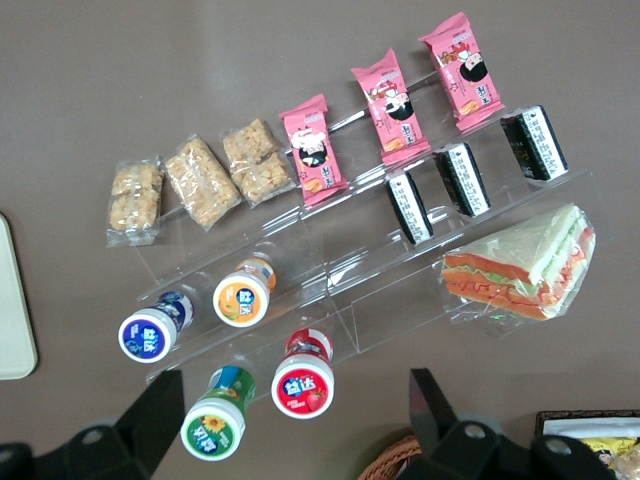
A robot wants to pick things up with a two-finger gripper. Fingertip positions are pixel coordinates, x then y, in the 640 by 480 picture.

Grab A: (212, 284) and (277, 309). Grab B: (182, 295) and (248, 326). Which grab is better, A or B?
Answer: A

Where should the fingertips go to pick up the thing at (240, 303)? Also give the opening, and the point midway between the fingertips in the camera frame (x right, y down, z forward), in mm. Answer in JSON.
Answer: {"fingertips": [[217, 271], [275, 312]], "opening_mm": 76, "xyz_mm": [-85, 56, 419]}

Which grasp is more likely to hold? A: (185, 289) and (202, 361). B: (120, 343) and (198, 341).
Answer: B

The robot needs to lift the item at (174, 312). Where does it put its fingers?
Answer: [[133, 302], [181, 352]]

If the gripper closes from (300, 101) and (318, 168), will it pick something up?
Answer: No

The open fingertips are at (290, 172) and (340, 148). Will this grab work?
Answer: Yes

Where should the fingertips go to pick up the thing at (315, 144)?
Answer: [[290, 173], [340, 145]]

